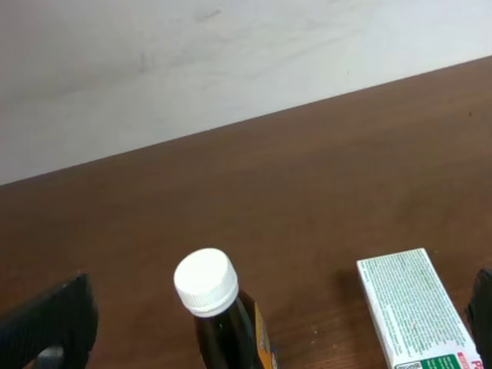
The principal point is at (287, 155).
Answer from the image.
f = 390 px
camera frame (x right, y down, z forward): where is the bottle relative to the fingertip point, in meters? -0.025, 0.055, 0.091
